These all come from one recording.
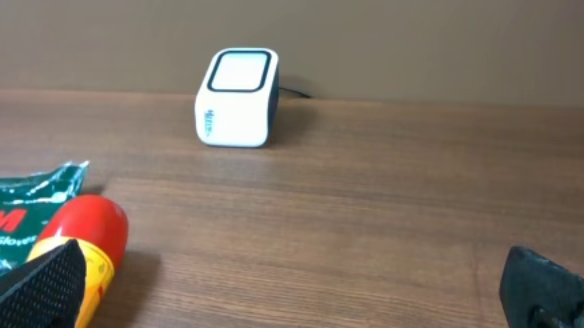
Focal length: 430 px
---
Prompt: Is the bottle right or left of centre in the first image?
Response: left

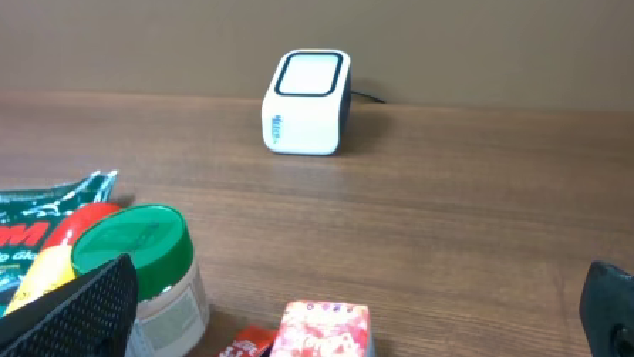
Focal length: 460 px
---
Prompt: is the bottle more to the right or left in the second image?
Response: left

